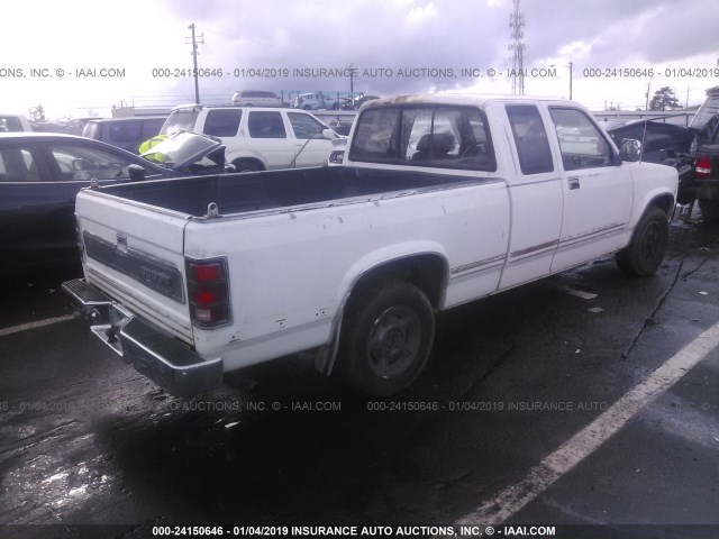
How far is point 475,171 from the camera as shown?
4.40m

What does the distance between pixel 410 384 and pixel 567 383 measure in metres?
1.09

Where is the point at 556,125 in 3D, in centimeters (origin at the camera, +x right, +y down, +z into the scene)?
(162, -119, 485)

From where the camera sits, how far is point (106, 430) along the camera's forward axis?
3.50 m

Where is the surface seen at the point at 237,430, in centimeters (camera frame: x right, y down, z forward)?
(-73, 96, 351)

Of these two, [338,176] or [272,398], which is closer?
[272,398]

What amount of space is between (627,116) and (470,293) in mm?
24865

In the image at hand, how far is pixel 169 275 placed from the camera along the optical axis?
300 centimetres

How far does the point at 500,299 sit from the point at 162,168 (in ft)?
12.6

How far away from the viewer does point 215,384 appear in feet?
9.34

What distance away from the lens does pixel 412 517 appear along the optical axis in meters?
2.73

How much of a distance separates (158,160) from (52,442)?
12.8 feet

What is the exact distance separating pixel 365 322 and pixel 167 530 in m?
1.48

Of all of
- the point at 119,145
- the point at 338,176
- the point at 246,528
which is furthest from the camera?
the point at 119,145

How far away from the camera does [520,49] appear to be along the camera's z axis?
2098 inches

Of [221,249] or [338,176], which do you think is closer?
[221,249]

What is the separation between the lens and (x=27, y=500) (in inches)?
114

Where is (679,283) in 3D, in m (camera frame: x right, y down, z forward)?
(3.36, 0.15, 6.19)

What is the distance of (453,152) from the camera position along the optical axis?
15.1 ft

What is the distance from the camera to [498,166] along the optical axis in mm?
4254

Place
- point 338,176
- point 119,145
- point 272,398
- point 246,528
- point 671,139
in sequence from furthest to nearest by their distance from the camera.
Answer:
point 119,145, point 671,139, point 338,176, point 272,398, point 246,528

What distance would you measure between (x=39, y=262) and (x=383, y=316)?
3.85 m

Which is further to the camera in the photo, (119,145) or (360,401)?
(119,145)
